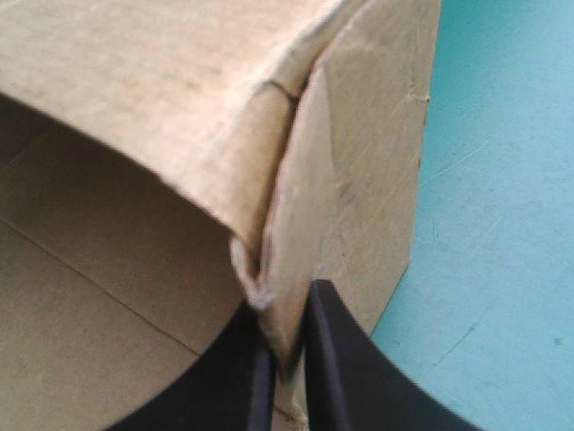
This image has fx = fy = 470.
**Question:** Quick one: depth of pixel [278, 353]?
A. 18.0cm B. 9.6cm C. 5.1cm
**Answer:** B

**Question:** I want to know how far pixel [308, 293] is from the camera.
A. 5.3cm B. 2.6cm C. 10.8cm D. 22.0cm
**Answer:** C

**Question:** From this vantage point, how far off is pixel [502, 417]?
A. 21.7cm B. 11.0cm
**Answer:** A

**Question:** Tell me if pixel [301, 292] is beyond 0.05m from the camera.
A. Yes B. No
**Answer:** A

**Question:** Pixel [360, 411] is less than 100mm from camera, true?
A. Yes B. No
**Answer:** A

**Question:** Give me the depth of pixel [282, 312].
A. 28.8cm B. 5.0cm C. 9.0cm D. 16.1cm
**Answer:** C

